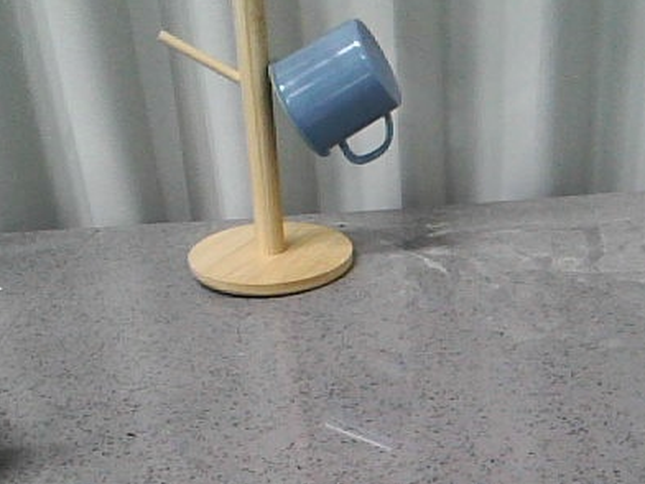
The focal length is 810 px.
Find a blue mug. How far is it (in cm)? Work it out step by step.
Pixel: (334, 88)
Endpoints: (296, 127), (391, 72)
Span in pixels = sqrt((391 - 296)**2 + (127 - 72)**2) = 110 px
True span ~ 7.8 cm
Depth = focal length * true span / span in pixels = 810 * 7.8 / 110 = 57.4 cm
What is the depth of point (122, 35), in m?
0.71
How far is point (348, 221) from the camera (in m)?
0.72
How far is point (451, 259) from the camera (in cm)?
62.7
